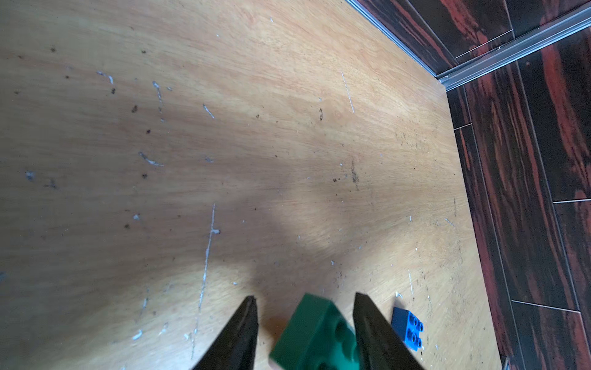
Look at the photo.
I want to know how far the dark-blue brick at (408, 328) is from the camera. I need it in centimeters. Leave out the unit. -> 24.1
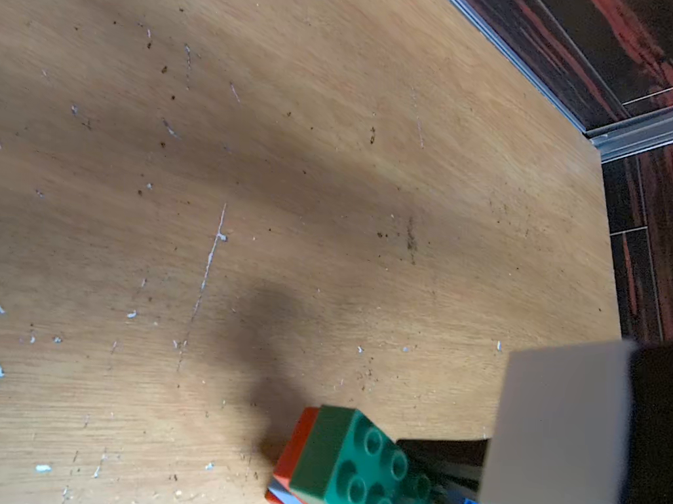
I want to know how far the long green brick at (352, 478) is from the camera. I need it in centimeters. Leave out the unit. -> 16.1
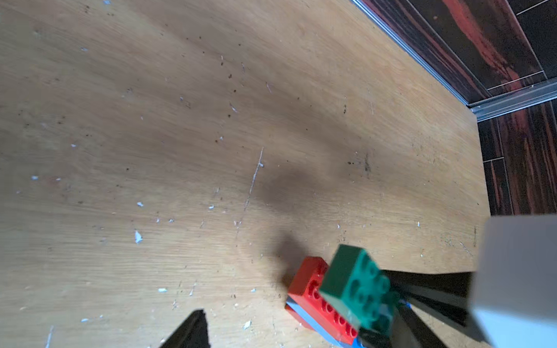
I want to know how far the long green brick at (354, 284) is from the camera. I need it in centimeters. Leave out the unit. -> 14.8
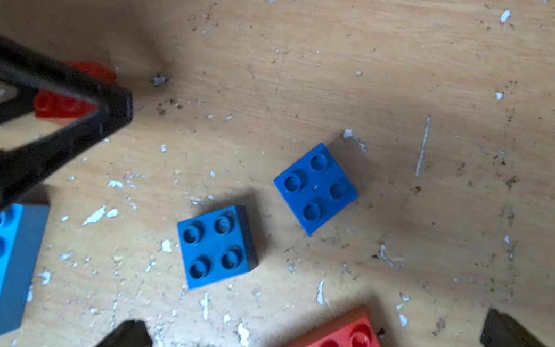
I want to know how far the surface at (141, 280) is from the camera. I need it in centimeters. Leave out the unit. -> 20.6
